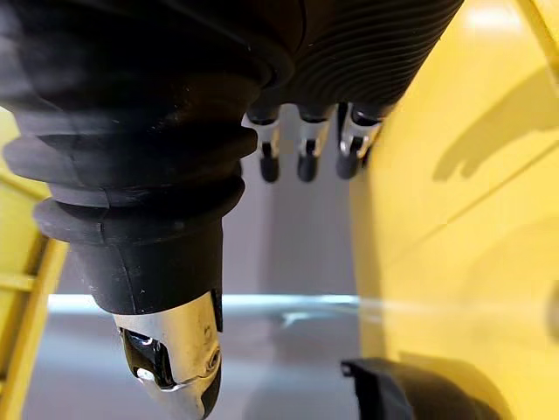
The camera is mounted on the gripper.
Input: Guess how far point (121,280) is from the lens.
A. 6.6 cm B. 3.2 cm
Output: A
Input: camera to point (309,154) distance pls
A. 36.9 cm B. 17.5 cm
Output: B
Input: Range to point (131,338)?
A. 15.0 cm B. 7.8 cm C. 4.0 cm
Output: B
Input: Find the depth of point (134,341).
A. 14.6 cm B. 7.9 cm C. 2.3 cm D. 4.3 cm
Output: B
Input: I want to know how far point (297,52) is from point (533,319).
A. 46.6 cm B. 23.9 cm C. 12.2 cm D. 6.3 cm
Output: B
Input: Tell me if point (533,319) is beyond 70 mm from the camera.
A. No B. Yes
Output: B
